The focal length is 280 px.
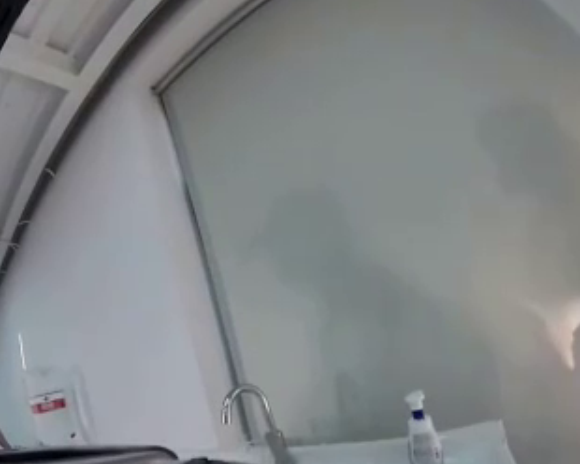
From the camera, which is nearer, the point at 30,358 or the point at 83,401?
the point at 83,401

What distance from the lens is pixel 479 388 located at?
0.599 m

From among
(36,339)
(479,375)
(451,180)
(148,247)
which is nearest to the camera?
(479,375)

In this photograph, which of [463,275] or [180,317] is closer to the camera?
[463,275]

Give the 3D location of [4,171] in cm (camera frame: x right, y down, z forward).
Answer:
(-200.5, -63.4, 150.6)

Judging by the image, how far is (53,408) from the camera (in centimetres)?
92.4

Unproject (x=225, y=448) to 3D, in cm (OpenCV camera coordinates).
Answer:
(-17.7, 66.7, 69.3)

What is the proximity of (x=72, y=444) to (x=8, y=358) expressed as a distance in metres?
2.100

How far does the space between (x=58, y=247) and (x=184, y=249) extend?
1101 millimetres

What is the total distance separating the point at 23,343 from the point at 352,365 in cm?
263.2

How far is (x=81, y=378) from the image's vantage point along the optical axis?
109.8 cm

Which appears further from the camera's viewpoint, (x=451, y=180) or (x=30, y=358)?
(x=30, y=358)

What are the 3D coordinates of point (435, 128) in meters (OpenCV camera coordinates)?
(0.405, -0.301, 0.812)

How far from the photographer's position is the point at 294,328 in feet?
2.727

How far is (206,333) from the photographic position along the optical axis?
0.882 m

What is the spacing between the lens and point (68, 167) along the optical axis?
1501 millimetres

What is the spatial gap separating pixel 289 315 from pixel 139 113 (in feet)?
3.623

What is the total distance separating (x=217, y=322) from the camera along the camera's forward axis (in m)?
0.949

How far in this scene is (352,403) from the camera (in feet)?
2.305

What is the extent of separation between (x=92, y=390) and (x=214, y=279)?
92.4 centimetres

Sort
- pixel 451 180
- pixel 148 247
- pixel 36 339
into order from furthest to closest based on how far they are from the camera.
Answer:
pixel 36 339
pixel 148 247
pixel 451 180

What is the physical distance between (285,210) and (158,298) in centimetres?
54.3

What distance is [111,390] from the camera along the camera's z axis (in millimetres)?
964
